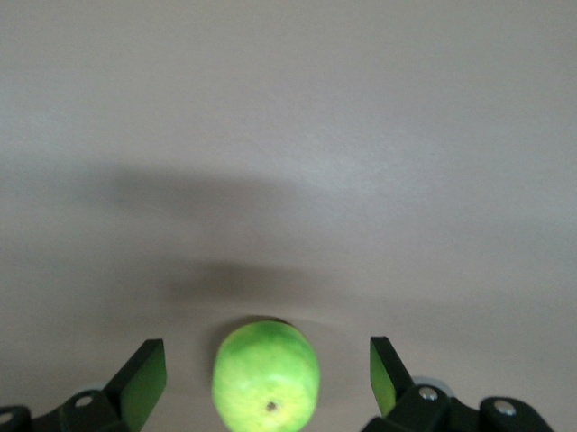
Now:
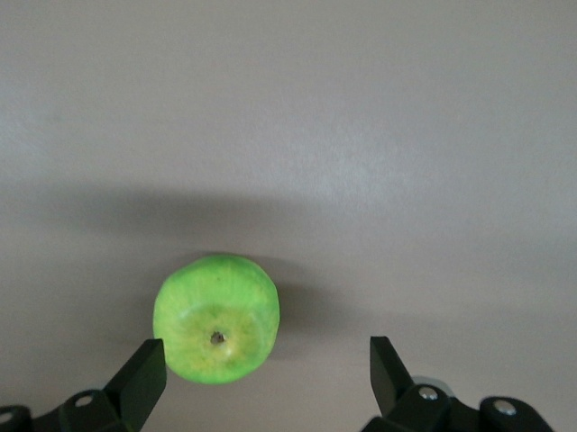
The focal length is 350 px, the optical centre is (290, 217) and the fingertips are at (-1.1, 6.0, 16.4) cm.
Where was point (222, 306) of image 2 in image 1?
[277, 382]
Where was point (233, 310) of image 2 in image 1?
[286, 384]
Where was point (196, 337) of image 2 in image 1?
[254, 406]
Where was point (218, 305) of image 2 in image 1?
[274, 381]
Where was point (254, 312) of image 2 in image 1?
[303, 385]
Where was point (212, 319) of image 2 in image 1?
[268, 392]
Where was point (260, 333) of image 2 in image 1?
[306, 402]
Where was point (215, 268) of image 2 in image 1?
[267, 345]
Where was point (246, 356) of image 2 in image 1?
[295, 421]
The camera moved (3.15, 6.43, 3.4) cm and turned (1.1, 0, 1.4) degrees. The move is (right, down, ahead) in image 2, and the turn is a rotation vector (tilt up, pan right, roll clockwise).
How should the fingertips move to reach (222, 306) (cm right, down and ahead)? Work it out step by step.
In image 1: (277, 382)
Lens distortion: small
Without the rotation = (277, 382) rotated by (-1.1, 0, -1.4) degrees = (281, 391)
Disparity in y = 391 − 306 = 85 px
Pixels from centre = 391 − 217 = 174 px
Depth = (focal length × move down − pixels from centre × move ahead) / disparity = (350 × 6.43 − 174 × 3.4) / 85 = (2250.5 − 591.6) / 85 = 1658.9 / 85 = 19.5 cm
Right of the camera = (x − centre x) × depth / focal length = (222 − 290) × 19.5 / 350 = -3.8 cm
Down from the camera = (y − centre y) × depth / focal length = (306 − 217) × 19.5 / 350 = 5.0 cm
From the fingertips = (right, down, depth) − fingertips = (-3.8, 5.0, 19.5) − (-1.1, 6.0, 16.4) = (-2.7, -1.0, 3.1) cm
Between the fingers? no
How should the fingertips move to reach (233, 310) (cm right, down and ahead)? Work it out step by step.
In image 1: (286, 384)
Lens distortion: small
Without the rotation = (286, 384) rotated by (-1.1, 0, -1.4) degrees = (290, 392)
Disparity in y = 392 − 310 = 82 px
Pixels from centre = 392 − 217 = 175 px
Depth = (focal length × move down − pixels from centre × move ahead) / disparity = (350 × 6.43 − 175 × 3.4) / 82 = (2250.5 − 595) / 82 = 1655.5 / 82 = 20.2 cm
Right of the camera = (x − centre x) × depth / focal length = (233 − 290) × 20.2 / 350 = -3.3 cm
Down from the camera = (y − centre y) × depth / focal length = (310 − 217) × 20.2 / 350 = 5.4 cm
From the fingertips = (right, down, depth) − fingertips = (-3.3, 5.4, 20.2) − (-1.1, 6.0, 16.4) = (-2.2, -0.6, 3.8) cm
Between the fingers? no
